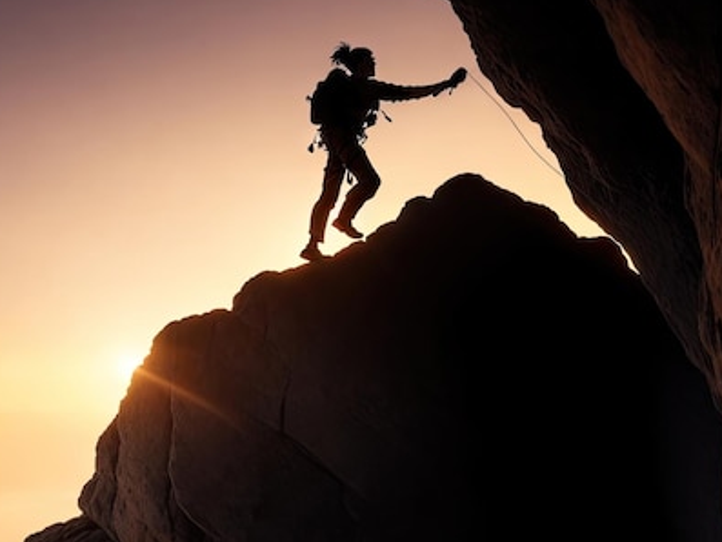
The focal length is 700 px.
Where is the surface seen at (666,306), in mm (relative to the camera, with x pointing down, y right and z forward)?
(563, 4656, 11345)

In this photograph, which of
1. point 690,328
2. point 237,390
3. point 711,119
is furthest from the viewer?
point 237,390

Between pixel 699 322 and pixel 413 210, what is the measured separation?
18.7 ft

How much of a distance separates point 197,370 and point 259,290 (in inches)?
79.0

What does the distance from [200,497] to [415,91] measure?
344 inches

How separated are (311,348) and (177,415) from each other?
320 centimetres

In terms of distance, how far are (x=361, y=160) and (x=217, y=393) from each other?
536cm

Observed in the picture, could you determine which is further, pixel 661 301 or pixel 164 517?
pixel 164 517

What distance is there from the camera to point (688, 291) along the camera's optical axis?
1062 cm

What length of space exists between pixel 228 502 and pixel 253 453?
3.38ft

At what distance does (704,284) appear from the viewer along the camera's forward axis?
30.5 ft

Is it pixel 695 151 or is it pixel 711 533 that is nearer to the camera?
pixel 695 151

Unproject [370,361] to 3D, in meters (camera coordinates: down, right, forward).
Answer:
(1.62, 0.14, 12.51)

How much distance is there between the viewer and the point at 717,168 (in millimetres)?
7138

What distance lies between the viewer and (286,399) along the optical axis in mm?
12719

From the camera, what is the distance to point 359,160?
1396 centimetres

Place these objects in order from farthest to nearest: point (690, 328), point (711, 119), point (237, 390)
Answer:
point (237, 390), point (690, 328), point (711, 119)

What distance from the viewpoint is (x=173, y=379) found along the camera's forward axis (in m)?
13.7

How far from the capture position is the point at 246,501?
12.6 meters

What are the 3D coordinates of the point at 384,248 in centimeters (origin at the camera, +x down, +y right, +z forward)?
(-42, 42, 1338)

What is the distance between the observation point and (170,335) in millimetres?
14007

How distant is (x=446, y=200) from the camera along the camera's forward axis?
14.0m

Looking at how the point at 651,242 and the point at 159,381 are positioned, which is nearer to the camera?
the point at 651,242
